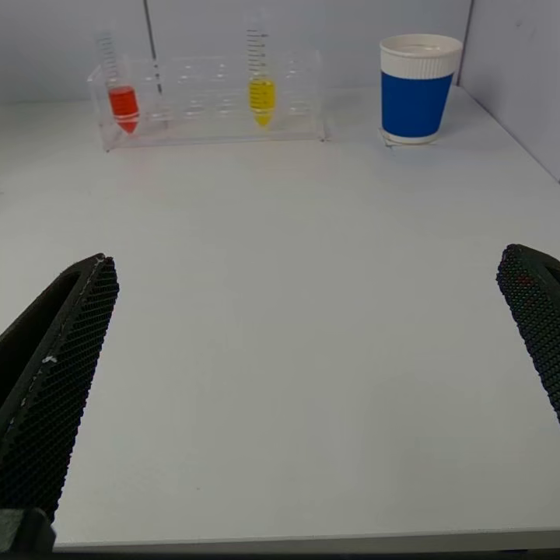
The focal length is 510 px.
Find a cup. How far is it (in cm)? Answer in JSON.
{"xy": [418, 57], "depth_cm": 45.8}
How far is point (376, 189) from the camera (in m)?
0.45
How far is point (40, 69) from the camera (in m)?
0.66
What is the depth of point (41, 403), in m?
0.08
